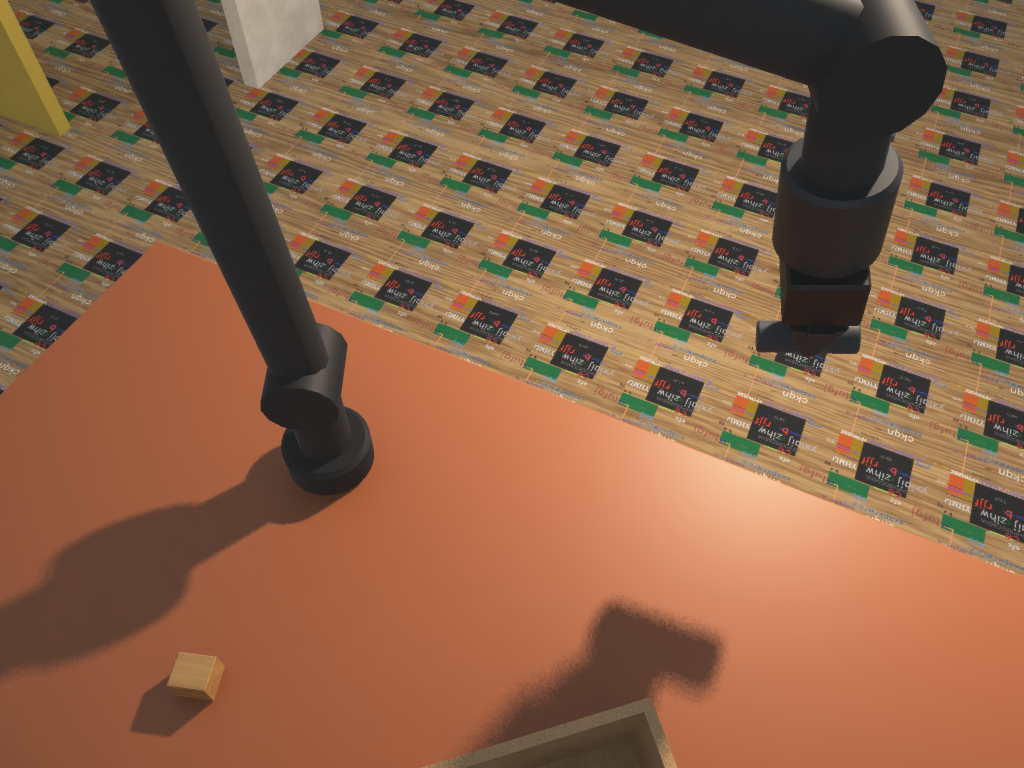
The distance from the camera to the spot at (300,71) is 90 in.
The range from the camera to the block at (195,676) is 23 in.
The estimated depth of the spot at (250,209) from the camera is 19 in.
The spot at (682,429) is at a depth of 64 in.
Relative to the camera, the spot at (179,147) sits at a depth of 17 in.
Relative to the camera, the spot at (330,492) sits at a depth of 28 in.
